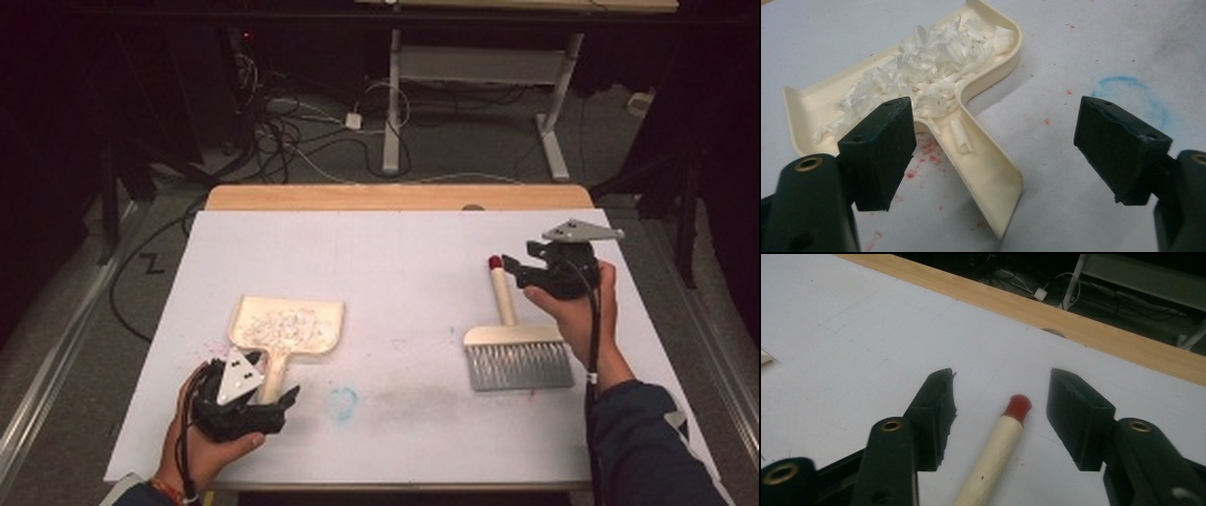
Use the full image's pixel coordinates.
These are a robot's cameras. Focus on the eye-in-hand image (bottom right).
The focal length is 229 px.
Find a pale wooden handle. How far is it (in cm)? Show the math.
Position in the image: (992, 459)
Endpoints: (978, 459), (1001, 470)
Size in pixels = √((1001 - 978)² + (470 - 459)²) = 25 px
Physical size ≈ 2.0 cm
Distance = focal length × physical size / size in pixels = 229 × 2.0 / 25 = 18.3 cm
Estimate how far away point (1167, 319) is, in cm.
156.0
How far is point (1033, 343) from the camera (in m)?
0.295
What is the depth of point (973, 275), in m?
1.625
